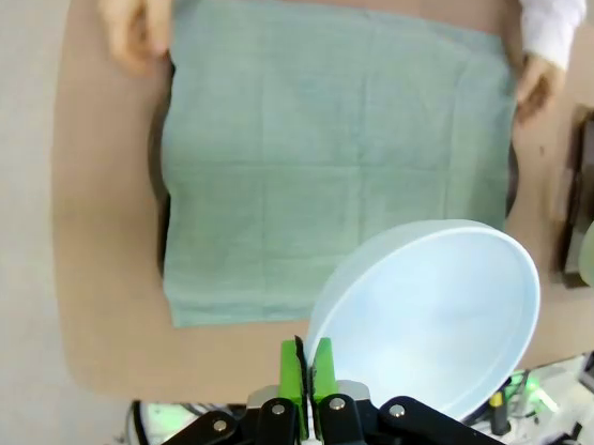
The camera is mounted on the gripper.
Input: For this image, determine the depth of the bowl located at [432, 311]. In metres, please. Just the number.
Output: 0.168
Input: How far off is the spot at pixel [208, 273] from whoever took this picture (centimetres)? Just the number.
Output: 38.6
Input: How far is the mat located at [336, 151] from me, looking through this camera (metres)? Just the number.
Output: 0.409
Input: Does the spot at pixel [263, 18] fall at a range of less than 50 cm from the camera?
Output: Yes
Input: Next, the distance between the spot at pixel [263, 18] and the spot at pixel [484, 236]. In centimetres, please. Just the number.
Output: 32.0
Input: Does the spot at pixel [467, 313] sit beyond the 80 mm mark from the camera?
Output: Yes
